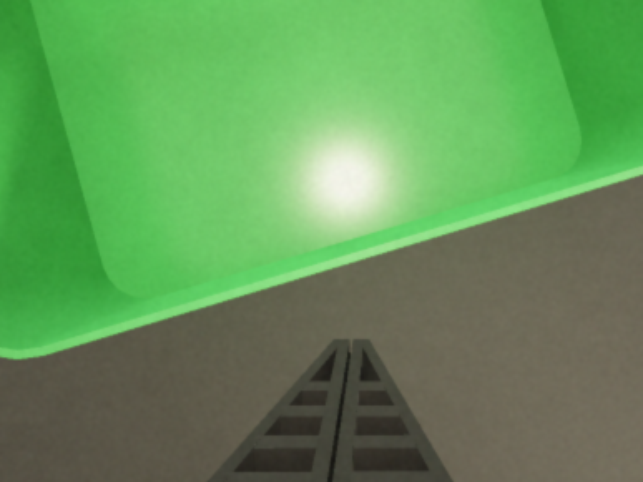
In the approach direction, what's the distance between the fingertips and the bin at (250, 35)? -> 138 mm
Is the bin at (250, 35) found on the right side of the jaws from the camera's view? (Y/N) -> N
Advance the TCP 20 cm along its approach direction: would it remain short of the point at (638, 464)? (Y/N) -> N
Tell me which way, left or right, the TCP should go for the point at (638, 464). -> Right
